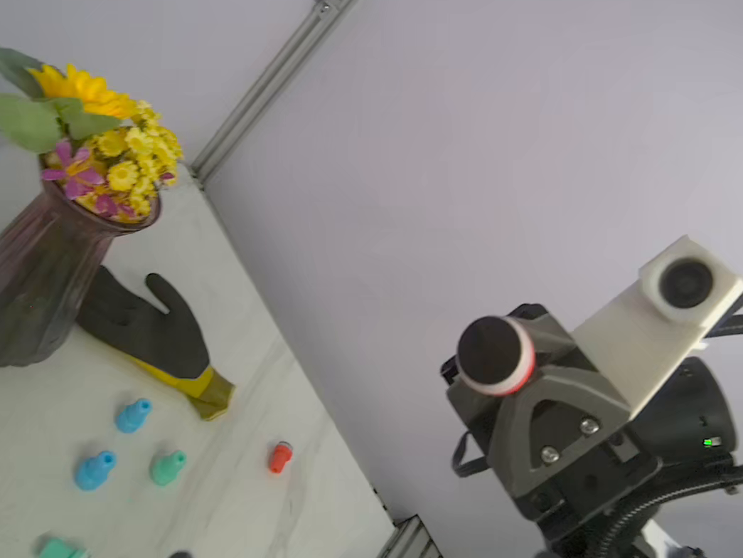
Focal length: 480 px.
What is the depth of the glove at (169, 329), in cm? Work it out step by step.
Physical span ~ 9.8 cm
Edge pixels: (141, 367), (187, 306)
Span in pixels = sqrt((187 - 141)**2 + (367 - 306)**2) = 76 px
Distance from the camera = focal length * physical span / span in pixels = 480 * 9.8 / 76 = 61.9 cm
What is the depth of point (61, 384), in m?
0.498
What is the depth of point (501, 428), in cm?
20.8
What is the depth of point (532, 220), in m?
0.700
